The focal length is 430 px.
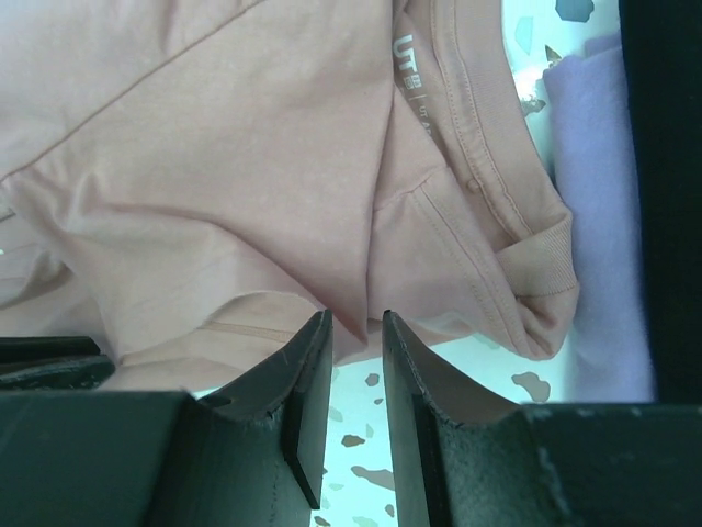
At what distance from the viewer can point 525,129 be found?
0.576ft

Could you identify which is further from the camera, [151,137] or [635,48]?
[151,137]

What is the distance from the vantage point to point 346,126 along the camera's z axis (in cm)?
19.0

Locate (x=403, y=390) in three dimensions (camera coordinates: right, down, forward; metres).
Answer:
(0.009, 0.025, 0.092)

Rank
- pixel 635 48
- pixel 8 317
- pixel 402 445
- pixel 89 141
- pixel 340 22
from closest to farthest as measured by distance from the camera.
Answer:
pixel 402 445
pixel 635 48
pixel 340 22
pixel 89 141
pixel 8 317

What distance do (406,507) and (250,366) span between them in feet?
0.525

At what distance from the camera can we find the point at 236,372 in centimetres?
23.9

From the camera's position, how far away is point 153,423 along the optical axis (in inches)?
1.30

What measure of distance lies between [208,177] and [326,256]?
0.246 ft

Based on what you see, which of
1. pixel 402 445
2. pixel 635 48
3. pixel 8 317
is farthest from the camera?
pixel 8 317

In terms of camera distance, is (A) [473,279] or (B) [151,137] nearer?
(A) [473,279]

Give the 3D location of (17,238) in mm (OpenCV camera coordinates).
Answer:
(-210, -19, 261)

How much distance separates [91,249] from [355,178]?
0.151 m

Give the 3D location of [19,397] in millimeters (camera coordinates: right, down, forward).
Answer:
(-27, 10, 34)

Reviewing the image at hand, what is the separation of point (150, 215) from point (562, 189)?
191 millimetres

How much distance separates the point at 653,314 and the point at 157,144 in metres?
0.227

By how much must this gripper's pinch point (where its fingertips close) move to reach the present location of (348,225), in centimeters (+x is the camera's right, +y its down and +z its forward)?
(-0.4, -3.7, 4.0)

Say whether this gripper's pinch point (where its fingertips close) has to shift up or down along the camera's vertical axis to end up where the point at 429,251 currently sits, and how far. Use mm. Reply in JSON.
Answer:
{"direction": "up", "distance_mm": 26}

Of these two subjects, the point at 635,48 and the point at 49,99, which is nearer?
the point at 635,48

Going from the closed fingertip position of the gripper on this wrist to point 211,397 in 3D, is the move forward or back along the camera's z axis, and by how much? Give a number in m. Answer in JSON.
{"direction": "back", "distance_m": 0.073}

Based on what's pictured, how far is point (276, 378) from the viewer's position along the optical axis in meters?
0.088

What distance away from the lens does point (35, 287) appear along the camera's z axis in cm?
25.7

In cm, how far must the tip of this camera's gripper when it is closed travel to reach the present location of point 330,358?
1.5

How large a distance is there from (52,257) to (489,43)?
25.4cm

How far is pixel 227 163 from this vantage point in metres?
0.212

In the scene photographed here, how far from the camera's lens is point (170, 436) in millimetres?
35

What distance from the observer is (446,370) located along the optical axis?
0.303ft
